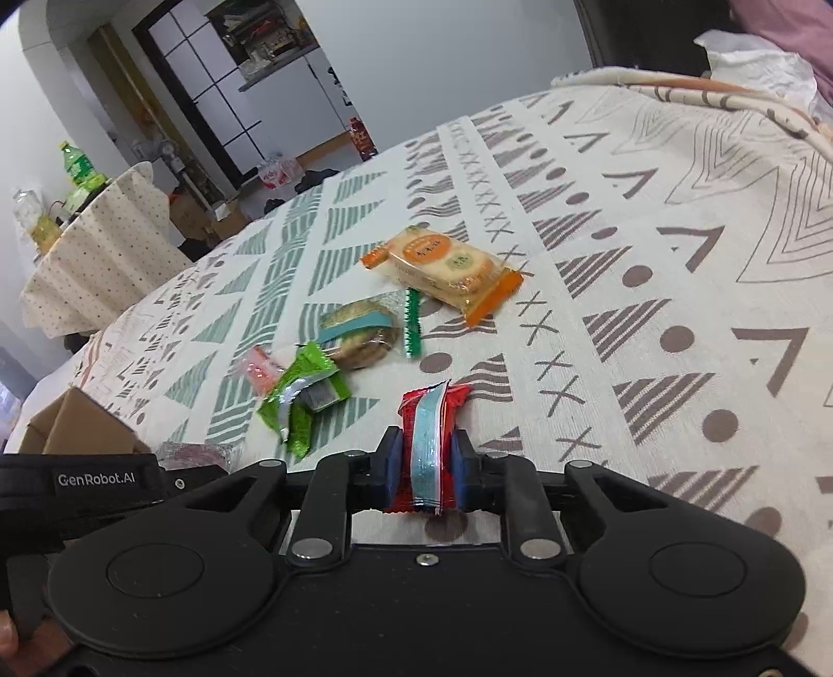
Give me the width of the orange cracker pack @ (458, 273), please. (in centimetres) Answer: 3.8 cm or so.
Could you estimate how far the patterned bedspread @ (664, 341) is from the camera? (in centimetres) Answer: Looks like 15.2 cm.
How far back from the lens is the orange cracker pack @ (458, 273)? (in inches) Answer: Close to 8.4 in.
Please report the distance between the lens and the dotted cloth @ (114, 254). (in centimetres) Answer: The dotted cloth @ (114, 254) sits about 68.3 cm away.
